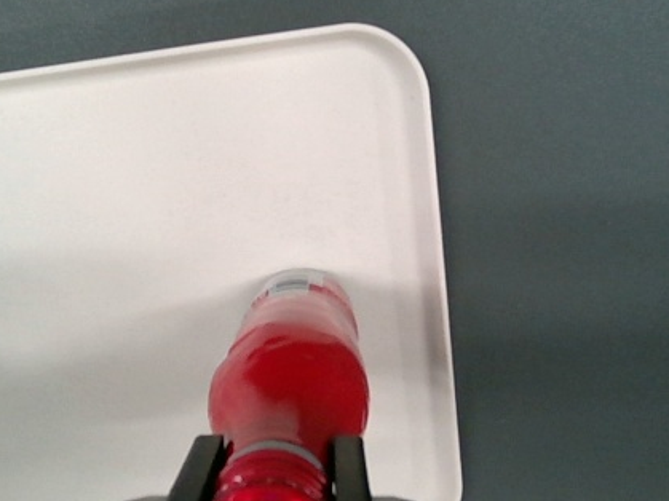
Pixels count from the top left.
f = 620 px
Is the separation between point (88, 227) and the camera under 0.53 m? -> yes
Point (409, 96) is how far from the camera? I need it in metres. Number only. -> 0.277
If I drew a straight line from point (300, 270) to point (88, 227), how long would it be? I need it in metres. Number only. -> 0.101
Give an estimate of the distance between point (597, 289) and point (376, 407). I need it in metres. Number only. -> 0.124
